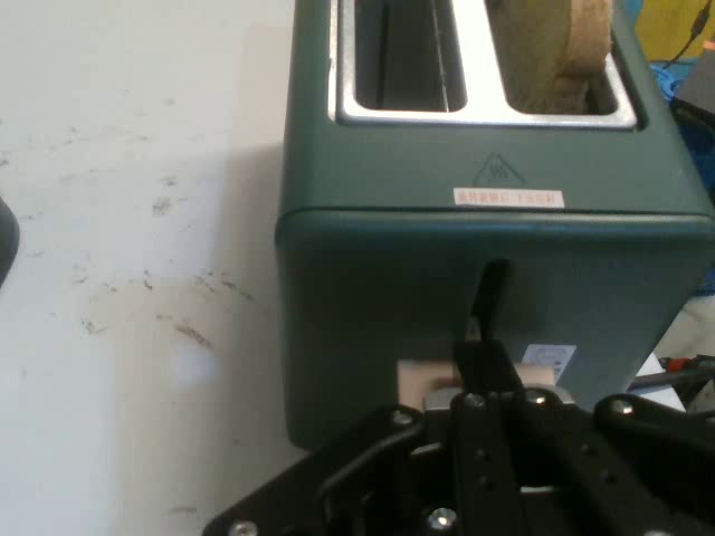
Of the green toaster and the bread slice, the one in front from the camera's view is the green toaster.
